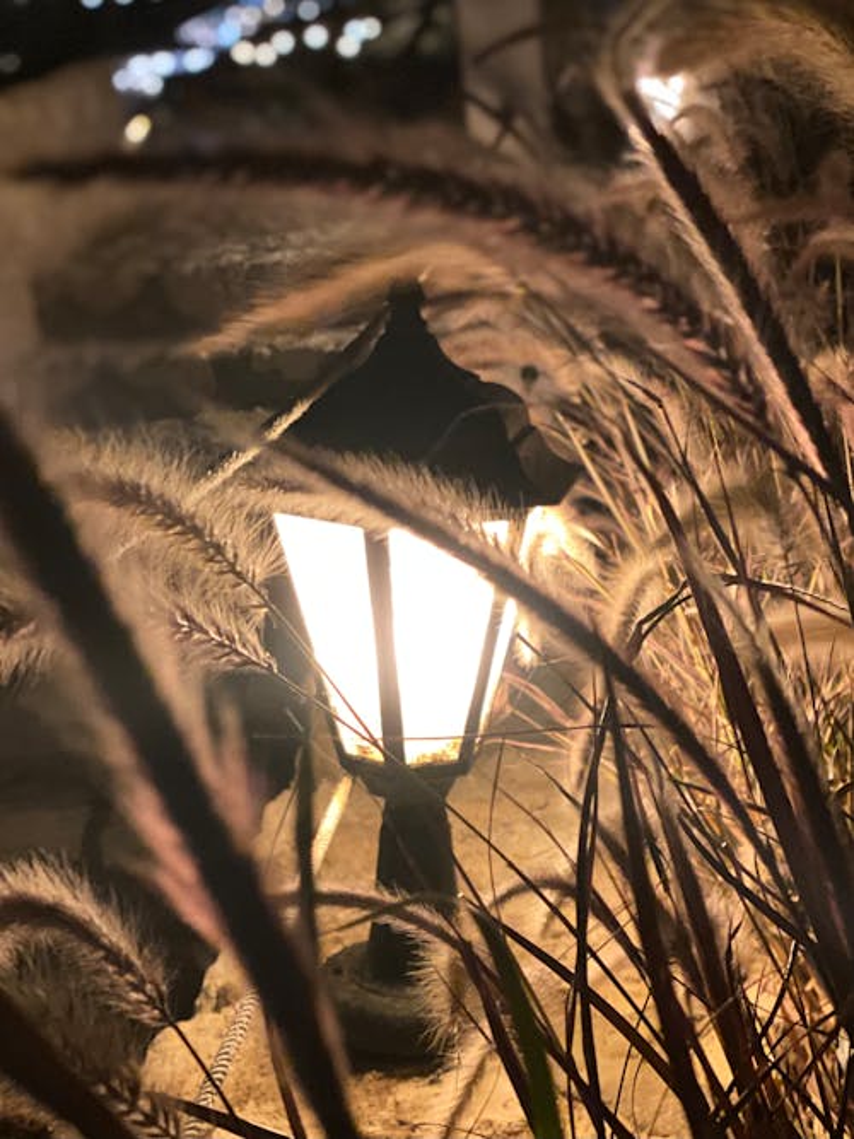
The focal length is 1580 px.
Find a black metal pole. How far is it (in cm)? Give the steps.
Pixel: (410, 876)
Edge pixels: (390, 982), (427, 789)
Span in the image = sqrt((427 - 390)**2 + (982 - 789)**2) = 197 px
Actual span ~ 11.6 cm
Depth = focal length * actual span / span in the image = 1580 * 11.6 / 197 = 93.0 cm
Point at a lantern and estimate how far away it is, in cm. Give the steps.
Pixel: (409, 627)
Edge pixels: (388, 1047), (414, 294)
Span in the image = sqrt((414 - 388)**2 + (1047 - 294)**2) = 753 px
Actual span ~ 38.9 cm
Depth = focal length * actual span / span in the image = 1580 * 38.9 / 753 = 81.6 cm
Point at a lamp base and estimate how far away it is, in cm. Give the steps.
Pixel: (380, 1013)
Edge pixels: (332, 957), (426, 1068)
Span in the image = sqrt((426 - 332)**2 + (1068 - 957)**2) = 145 px
Actual span ~ 8.3 cm
Depth = focal length * actual span / span in the image = 1580 * 8.3 / 145 = 90.4 cm
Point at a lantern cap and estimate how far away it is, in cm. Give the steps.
Pixel: (436, 417)
Edge pixels: (344, 376), (569, 482)
Span in the image = sqrt((569 - 344)**2 + (482 - 376)**2) = 249 px
Actual span ~ 12.6 cm
Depth = focal length * actual span / span in the image = 1580 * 12.6 / 249 = 80.0 cm
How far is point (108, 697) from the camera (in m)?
0.435
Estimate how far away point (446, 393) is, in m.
0.807
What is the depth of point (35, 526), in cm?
42.5
